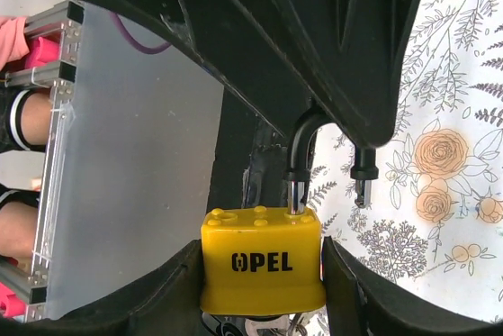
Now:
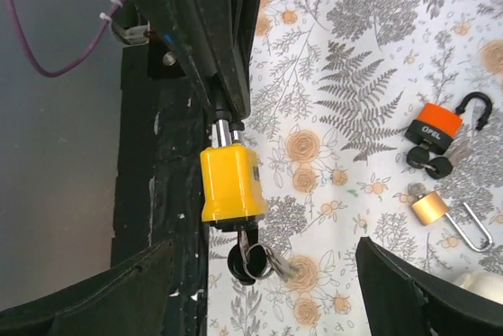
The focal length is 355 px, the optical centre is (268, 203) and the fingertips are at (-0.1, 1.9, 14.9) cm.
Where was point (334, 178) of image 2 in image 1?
[481, 210]
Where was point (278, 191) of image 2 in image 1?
[393, 213]
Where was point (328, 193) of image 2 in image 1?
[468, 230]
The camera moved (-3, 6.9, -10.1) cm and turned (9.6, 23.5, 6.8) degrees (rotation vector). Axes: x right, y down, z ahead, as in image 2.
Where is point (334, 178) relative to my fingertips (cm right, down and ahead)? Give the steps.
Same point in image 1: (481, 210)
Lens distortion: small
With the camera's turn undone = (481, 210) rotated by (-9.6, -23.5, -6.8) degrees = (319, 252)
Parallax in y = 252 - 178 = 74 px
Pixels from centre = 252 - 203 = 49 px
Depth = (focal length * move down - pixels from centre * move ahead) / parallax = (355 * 6.9 - 49 * (-10.1)) / 74 = (2449.5 - (-494.9)) / 74 = 2944.4 / 74 = 39.8 cm
Right of the camera = (x - centre x) * depth / focal length = (334 - 268) * 39.8 / 355 = 7.4 cm
Down from the camera = (y - centre y) * depth / focal length = (178 - 203) * 39.8 / 355 = -2.8 cm
From the fingertips = (right, down, depth) - fingertips = (7.4, -2.8, 39.8) - (-0.1, 1.9, 14.9) = (7.5, -4.7, 24.9) cm
Between the fingers? no
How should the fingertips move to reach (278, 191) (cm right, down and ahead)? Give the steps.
Same point in image 1: (393, 213)
Lens distortion: small
With the camera's turn undone = (393, 213) rotated by (-9.6, -23.5, -6.8) degrees = (247, 266)
Parallax in y = 266 - 191 = 75 px
Pixels from centre = 266 - 203 = 63 px
Depth = (focal length * move down - pixels from centre * move ahead) / parallax = (355 * 6.9 - 63 * (-10.1)) / 75 = (2449.5 - (-636.3)) / 75 = 3085.8 / 75 = 41.1 cm
Right of the camera = (x - centre x) * depth / focal length = (278 - 268) * 41.1 / 355 = 1.2 cm
Down from the camera = (y - centre y) * depth / focal length = (191 - 203) * 41.1 / 355 = -1.4 cm
From the fingertips = (right, down, depth) - fingertips = (1.2, -1.4, 41.1) - (-0.1, 1.9, 14.9) = (1.3, -3.3, 26.2) cm
Between the fingers? no
